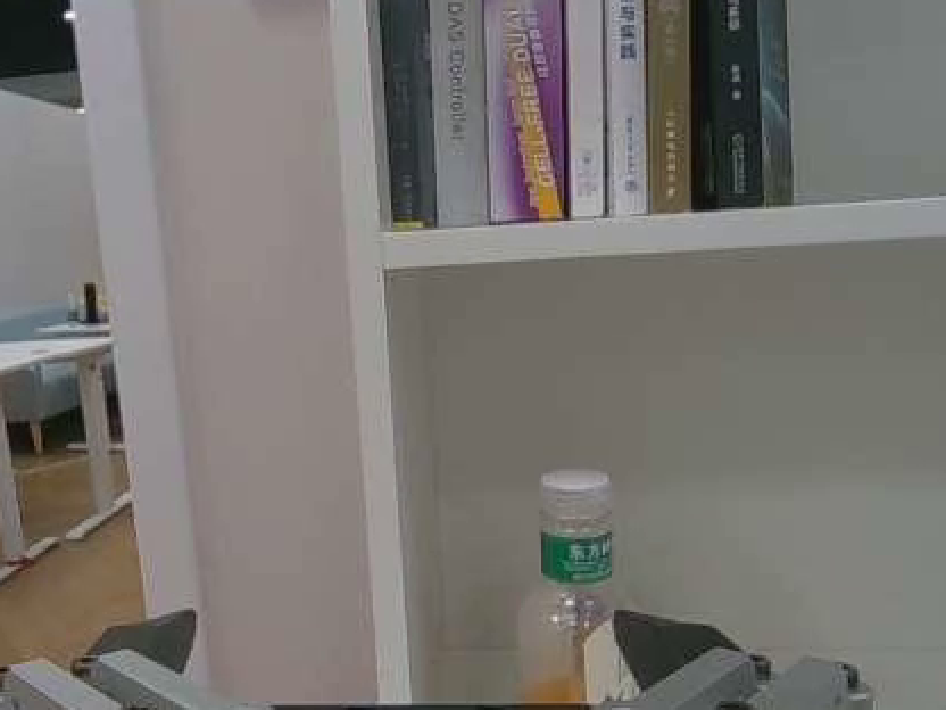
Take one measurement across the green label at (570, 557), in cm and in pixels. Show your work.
Physical size ≈ 3.7 cm
Opposite edges: (542, 557), (610, 557)
Size in pixels = 610 - 542 = 68 px
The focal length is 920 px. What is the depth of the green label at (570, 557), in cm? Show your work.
Distance = focal length · physical size / size in pixels = 920 · 3.7 / 68 = 50.1 cm
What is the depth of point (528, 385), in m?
0.70
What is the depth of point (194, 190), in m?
0.72
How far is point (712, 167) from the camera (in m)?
0.47
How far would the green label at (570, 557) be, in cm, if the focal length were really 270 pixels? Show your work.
Distance = focal length · physical size / size in pixels = 270 · 3.7 / 68 = 14.7 cm
